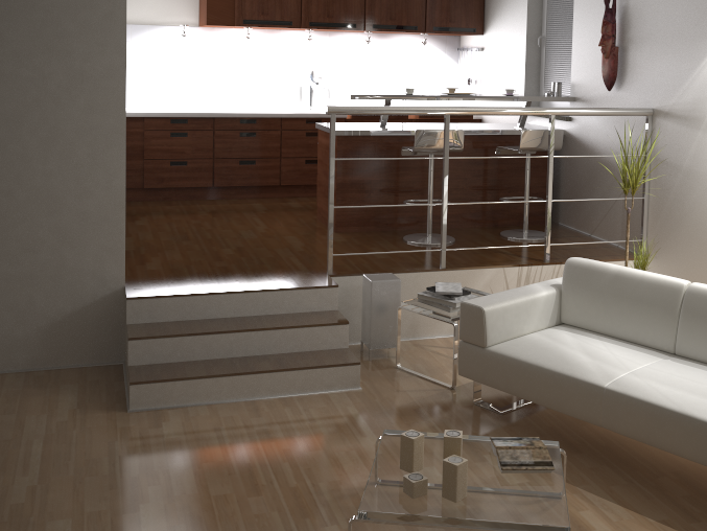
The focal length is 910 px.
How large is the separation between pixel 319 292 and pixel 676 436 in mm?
2307

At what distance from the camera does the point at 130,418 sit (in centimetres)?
477

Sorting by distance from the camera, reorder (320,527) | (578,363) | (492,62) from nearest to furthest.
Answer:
(320,527) → (578,363) → (492,62)

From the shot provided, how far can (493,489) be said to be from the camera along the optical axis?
3496mm

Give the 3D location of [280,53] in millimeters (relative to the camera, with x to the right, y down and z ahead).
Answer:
(-731, -2089, 8933)

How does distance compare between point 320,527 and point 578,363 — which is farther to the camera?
point 578,363

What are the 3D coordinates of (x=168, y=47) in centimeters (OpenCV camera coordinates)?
(-177, -207, 864)

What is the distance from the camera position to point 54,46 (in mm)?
5035

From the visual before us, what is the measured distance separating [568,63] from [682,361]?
3769mm

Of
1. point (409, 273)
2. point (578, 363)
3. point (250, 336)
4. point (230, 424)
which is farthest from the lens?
point (409, 273)

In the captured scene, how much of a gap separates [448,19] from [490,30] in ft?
1.39

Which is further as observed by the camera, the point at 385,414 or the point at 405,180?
the point at 405,180

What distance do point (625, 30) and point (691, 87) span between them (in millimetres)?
906

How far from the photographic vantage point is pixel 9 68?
197 inches

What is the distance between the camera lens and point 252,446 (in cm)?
446

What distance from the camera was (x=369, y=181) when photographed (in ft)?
23.1

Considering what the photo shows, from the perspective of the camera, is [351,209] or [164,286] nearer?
[164,286]

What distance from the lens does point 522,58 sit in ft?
26.3

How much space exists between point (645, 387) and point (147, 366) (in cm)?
255

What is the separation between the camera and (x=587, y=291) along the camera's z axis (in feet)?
16.1

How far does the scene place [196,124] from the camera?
8262 mm

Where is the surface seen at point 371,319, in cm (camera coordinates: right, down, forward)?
(11, 31, 557)

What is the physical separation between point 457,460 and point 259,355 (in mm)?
2035
